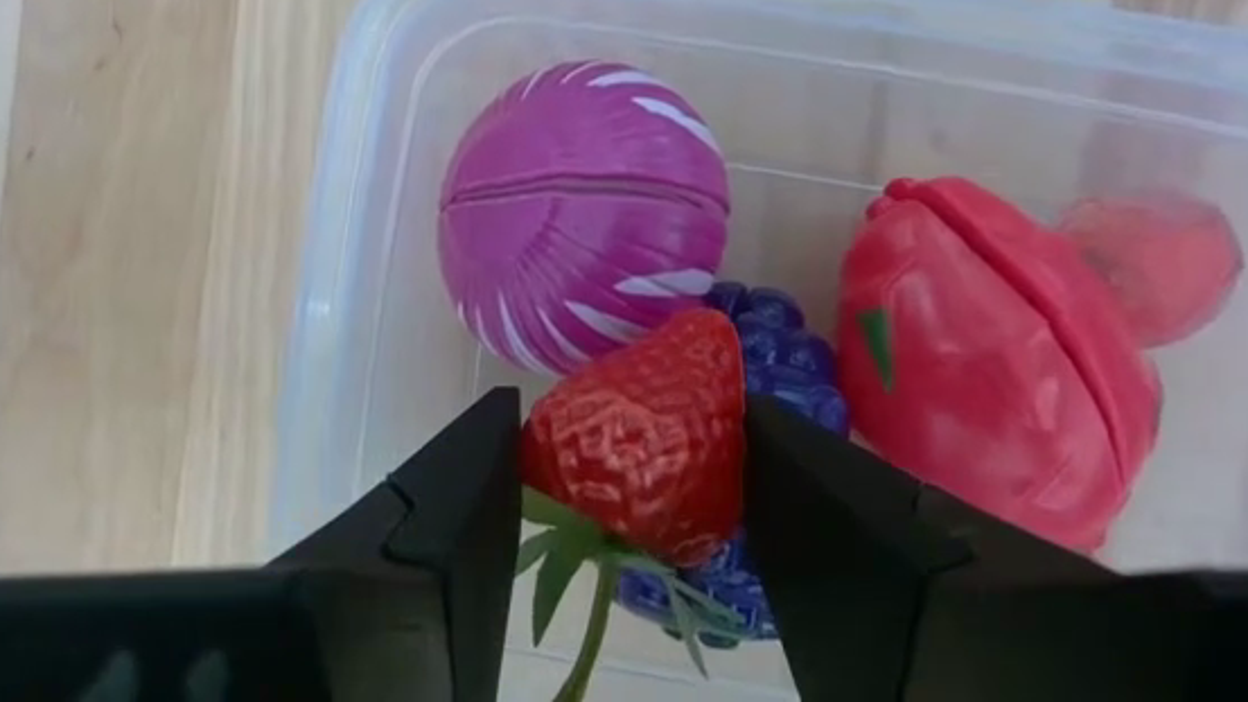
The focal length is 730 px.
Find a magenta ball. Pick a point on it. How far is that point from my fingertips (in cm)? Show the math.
Where the fingertips would meet: at (640, 431), depth ≈ 11.0 cm
Magenta ball: at (583, 190), depth ≈ 11.1 cm
Ahead = object depth - fingertip depth = 11.1 - 11.0 = 0.1 cm
Right of the fingertips ≈ -0.8 cm
Down from the fingertips ≈ -3.6 cm
Straight-line distance = √(ahead² + right² + down²) = √(0.1² + (-0.8)² + (-3.6)²) = 3.7 cm
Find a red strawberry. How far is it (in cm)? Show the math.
Pixel: (635, 443)
Edges: (524, 436), (743, 436)
Apparent size = 743 - 524 = 219 px
Physical size ≈ 2.8 cm
Depth = focal length · physical size / apparent size = 730 · 2.8 / 219 = 9.3 cm
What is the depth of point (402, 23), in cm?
15.9
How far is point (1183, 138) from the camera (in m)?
0.156
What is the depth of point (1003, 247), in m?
0.117
